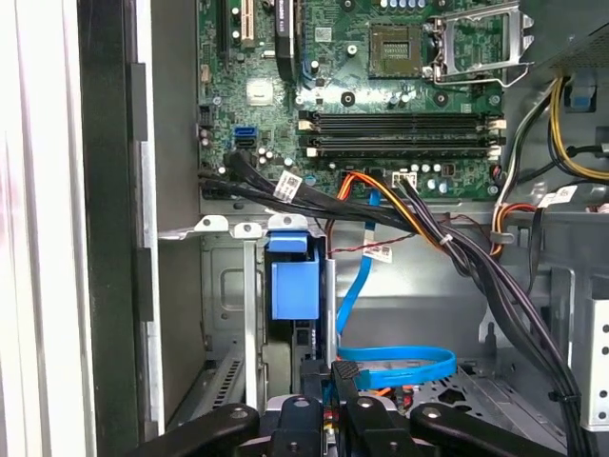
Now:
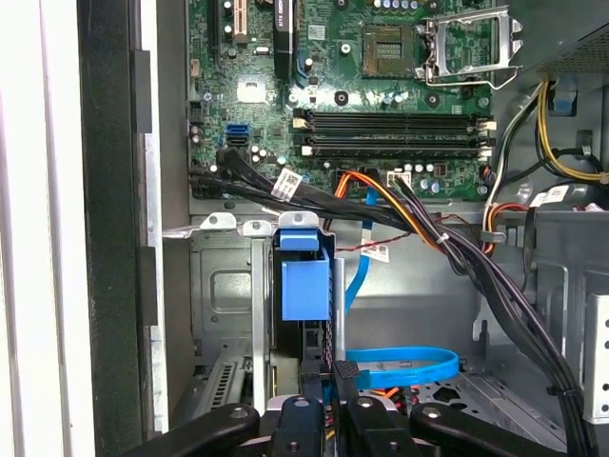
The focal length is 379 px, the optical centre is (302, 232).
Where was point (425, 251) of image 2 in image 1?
[431, 252]
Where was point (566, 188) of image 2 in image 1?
[575, 188]
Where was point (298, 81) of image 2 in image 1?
[305, 83]
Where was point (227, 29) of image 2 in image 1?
[235, 34]
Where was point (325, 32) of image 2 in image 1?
[332, 34]
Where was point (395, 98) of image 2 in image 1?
[402, 98]
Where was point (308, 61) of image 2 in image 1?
[314, 63]
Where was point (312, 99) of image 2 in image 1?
[319, 101]
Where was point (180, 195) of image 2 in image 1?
[190, 196]
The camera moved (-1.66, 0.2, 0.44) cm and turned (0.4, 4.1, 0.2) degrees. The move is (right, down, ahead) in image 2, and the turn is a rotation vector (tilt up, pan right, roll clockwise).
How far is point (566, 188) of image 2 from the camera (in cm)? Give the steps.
In image 1: (575, 188)
Lens distortion: small
Without the rotation = (575, 188) rotated by (-0.4, -4.1, -0.2) degrees = (535, 192)
Parallax in x = 535 - 566 = -31 px
Pixels from centre = 535 - 302 = 233 px
Depth = (focal length · move right - pixels from centre · move ahead) / parallax = (379 · (-1.66) - 233 · 0.44) / (-31) = (-629.14 - 102.52) / (-31) = -731.66 / (-31) = 23.6 cm
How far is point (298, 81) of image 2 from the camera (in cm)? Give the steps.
In image 1: (305, 83)
Lens distortion: small
Without the rotation = (305, 83) rotated by (-0.4, -4.1, -0.2) degrees = (277, 86)
Parallax in x = 277 - 298 = -21 px
Pixels from centre = 277 - 302 = -25 px
Depth = (focal length · move right - pixels from centre · move ahead) / parallax = (379 · (-1.66) - (-25) · 0.44) / (-21) = (-629.14 - (-11)) / (-21) = -618.14 / (-21) = 29.4 cm
